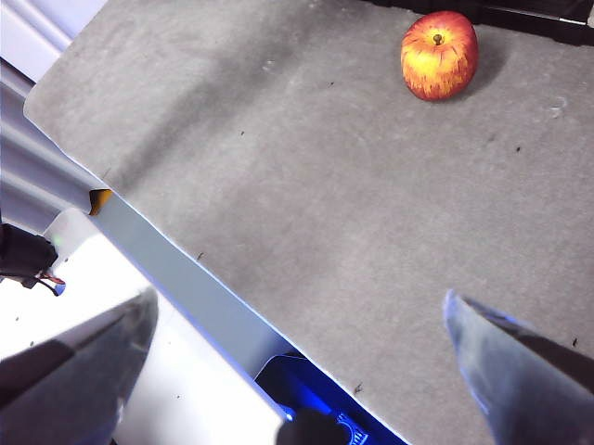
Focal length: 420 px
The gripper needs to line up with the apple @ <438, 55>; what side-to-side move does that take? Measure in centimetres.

Maybe 11.7 centimetres right.

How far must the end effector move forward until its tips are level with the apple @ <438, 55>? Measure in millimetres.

276 millimetres ahead.

